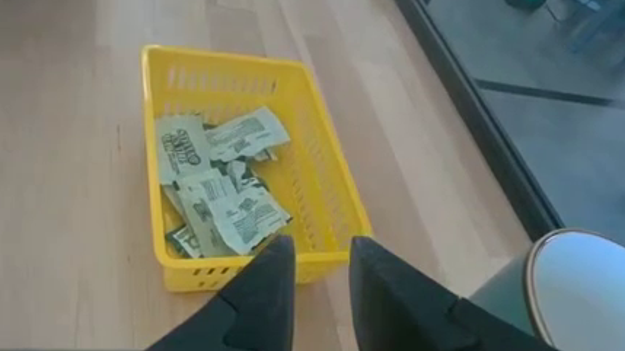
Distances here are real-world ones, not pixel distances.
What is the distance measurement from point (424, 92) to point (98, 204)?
12.93 inches

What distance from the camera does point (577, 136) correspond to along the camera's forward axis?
2.40 m

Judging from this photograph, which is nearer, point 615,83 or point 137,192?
point 137,192

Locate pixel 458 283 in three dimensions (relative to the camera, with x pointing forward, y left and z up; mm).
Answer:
(328, -99, -74)

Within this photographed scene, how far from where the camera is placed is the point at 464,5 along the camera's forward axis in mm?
2947

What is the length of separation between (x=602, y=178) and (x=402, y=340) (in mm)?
2512

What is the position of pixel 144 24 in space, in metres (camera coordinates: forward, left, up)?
(0.386, 0.140, 0.126)

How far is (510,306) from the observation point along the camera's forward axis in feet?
0.61

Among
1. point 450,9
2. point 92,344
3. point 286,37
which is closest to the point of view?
point 92,344

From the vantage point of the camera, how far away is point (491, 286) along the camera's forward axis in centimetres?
20.9

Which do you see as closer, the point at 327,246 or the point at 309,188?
the point at 327,246

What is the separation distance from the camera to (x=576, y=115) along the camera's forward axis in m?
2.53

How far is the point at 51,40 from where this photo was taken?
335mm

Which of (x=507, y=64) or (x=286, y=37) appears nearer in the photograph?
(x=286, y=37)

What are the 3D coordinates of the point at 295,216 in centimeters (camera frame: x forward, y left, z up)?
(30.7, 1.2, -2.7)

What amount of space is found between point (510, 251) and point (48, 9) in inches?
15.83

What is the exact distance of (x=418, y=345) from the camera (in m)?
0.07

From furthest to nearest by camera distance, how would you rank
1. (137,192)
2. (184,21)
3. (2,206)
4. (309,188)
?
(184,21) → (309,188) → (137,192) → (2,206)

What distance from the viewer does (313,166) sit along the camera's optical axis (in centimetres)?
30.1

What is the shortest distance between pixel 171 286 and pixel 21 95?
170mm

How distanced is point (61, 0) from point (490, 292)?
37.2 cm

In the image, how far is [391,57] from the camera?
0.50 metres

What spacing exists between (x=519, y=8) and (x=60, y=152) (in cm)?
350.6
